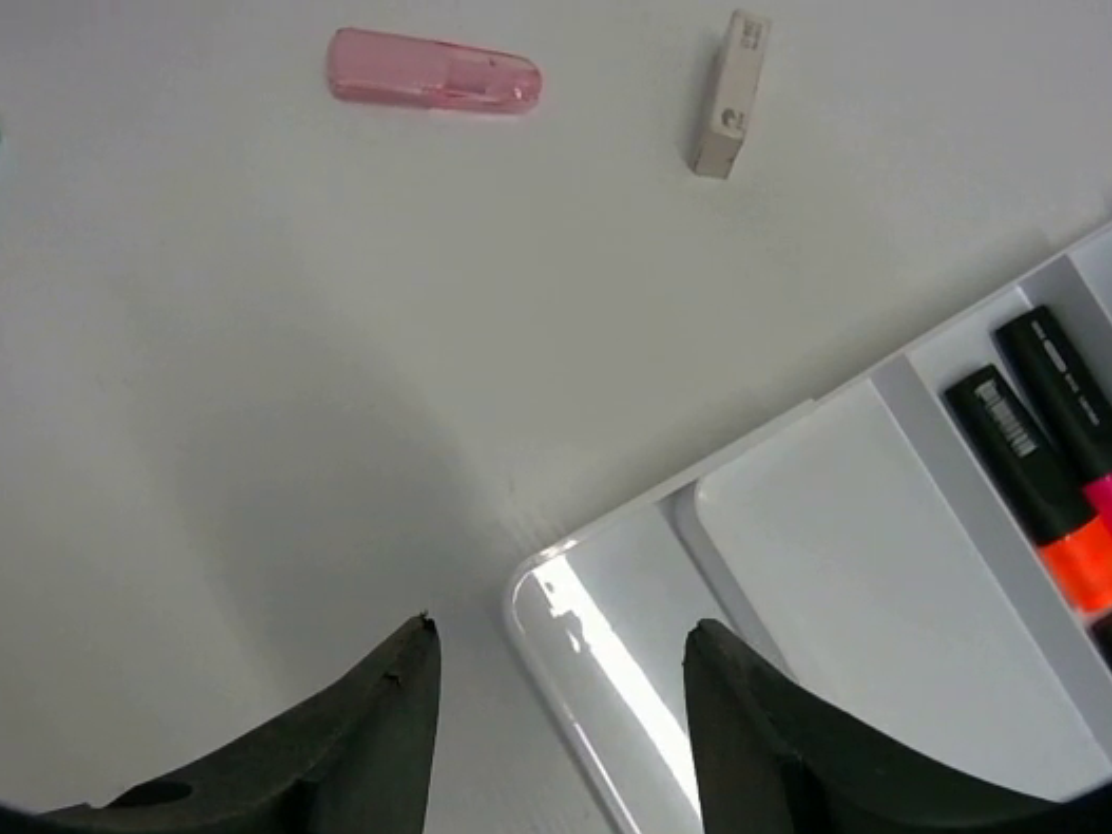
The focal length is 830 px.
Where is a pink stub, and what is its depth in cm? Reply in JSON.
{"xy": [374, 64], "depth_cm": 32.8}
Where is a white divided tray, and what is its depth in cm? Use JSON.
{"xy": [847, 533], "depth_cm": 33.1}
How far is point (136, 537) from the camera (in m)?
0.313
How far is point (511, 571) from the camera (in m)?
0.323
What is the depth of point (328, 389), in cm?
32.5
